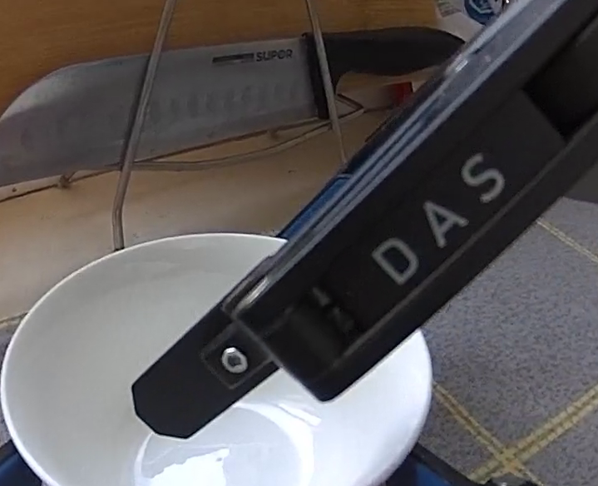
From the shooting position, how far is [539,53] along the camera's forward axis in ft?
0.233

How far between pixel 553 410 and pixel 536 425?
12 mm

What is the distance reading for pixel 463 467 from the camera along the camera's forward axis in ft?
0.633

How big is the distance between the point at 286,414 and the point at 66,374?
0.229ft

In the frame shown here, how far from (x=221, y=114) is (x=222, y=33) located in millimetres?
40

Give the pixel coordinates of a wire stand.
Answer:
(152, 68)

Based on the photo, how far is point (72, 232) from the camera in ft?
0.994

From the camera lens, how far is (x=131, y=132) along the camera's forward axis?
26.8 centimetres

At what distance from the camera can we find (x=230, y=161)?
37.1cm

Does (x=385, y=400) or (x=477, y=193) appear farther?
(x=385, y=400)

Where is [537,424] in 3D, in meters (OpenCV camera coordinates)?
(0.091, 0.065, 0.212)

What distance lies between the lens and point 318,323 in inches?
3.34

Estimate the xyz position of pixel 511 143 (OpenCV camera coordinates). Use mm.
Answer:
(27, -13, 75)

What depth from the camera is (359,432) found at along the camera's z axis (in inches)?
6.52

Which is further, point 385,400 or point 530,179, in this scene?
point 385,400

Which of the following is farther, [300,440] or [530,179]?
[300,440]

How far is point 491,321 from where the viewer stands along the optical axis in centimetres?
26.2

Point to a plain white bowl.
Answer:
(91,407)

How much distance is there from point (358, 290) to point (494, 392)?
16.4cm
